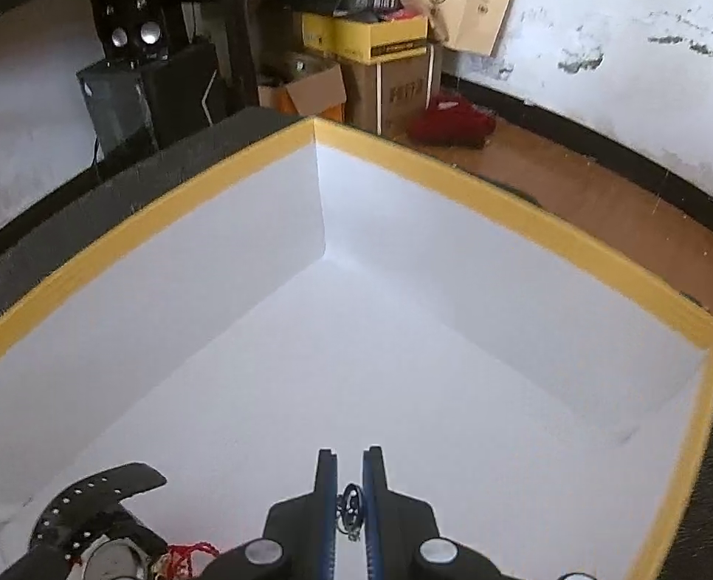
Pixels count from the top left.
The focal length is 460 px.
distant one of the surface at (6,499), the watch seen at (94,520) ... surface at (6,499)
the surface at (82,322) z distance from camera (millimetres) ... 189
the surface at (221,136) z distance from camera (millimetres) ... 471
estimated depth of the surface at (402,106) (millimetres) ... 1309
